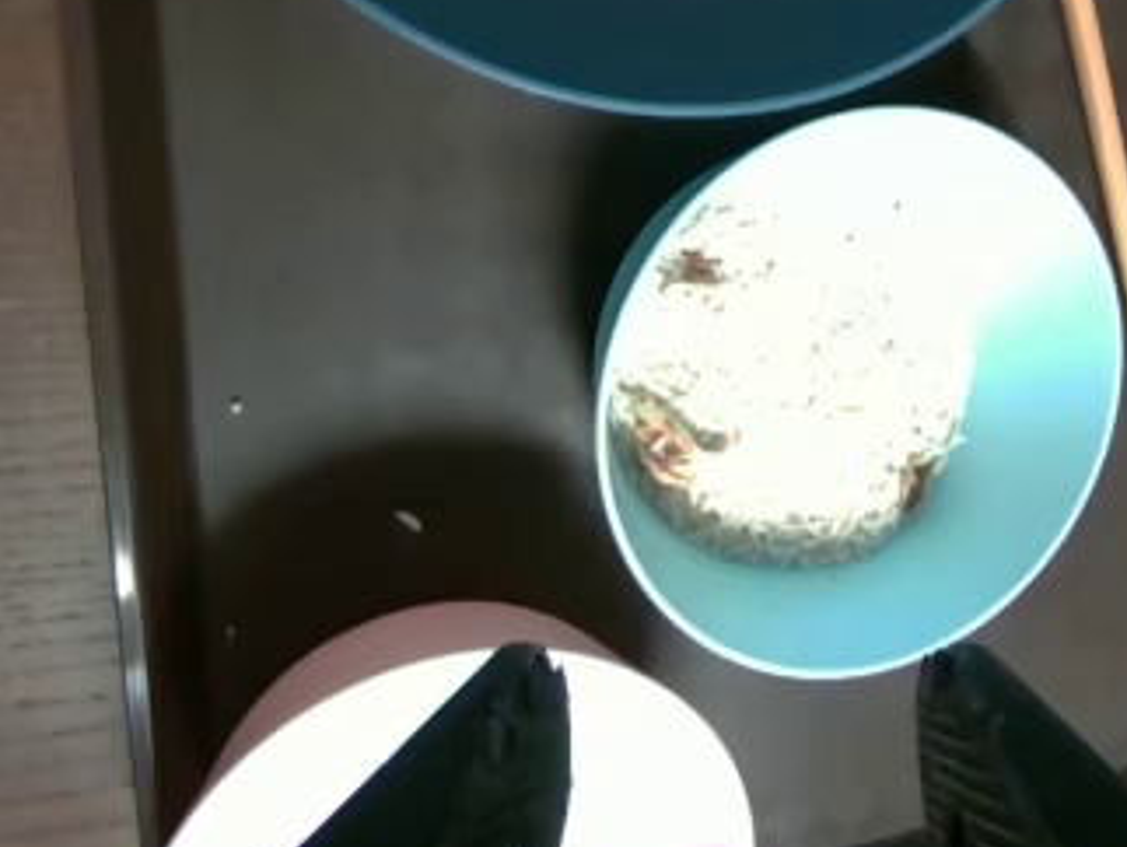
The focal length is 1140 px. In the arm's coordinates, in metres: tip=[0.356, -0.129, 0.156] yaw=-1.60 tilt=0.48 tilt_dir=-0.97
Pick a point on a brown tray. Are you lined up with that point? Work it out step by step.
Brown tray: pixel (362, 215)
Spot straight below the gripper: (431, 328)
Gap right in the image ~ -0.013 m
Gap up in the image ~ 0.025 m
Image right, in the arm's axes = (cos(yaw), sin(yaw)) = (cos(-1.60), sin(-1.60)) = (-0.029, -1.000)
Image up, in the arm's axes = (-sin(yaw), cos(yaw)) = (1.000, -0.029)
Move = gap right * image right + gap up * image up = -0.013 * (-0.029, -1.000) + 0.025 * (1.000, -0.029) = (0.025, 0.012) m
New position = tip + move = (0.356, -0.129) + (0.025, 0.012) = (0.381, -0.117) m
Length of the move = sqrt(0.025**2 + 0.012**2) = 0.028 m
Lined up (within 0.02 m)? 0.028 >= 0.02, so no
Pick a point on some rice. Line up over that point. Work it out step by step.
Rice: pixel (799, 355)
Spot straight below the gripper: (431, 328)
Gap right in the image ~ 0.080 m
Gap up in the image ~ -0.009 m
Image right, in the arm's axes = (cos(yaw), sin(yaw)) = (cos(-1.60), sin(-1.60)) = (-0.029, -1.000)
Image up, in the arm's axes = (-sin(yaw), cos(yaw)) = (1.000, -0.029)
Move = gap right * image right + gap up * image up = 0.080 * (-0.029, -1.000) + (-0.009) * (1.000, -0.029) = (-0.011, -0.080) m
New position = tip + move = (0.356, -0.129) + (-0.011, -0.080) = (0.345, -0.209) m
Length of the move = sqrt((-0.011)**2 + (-0.080)**2) = 0.081 m
Lined up before moving (within 0.02 m)? 0.081 >= 0.02, so no
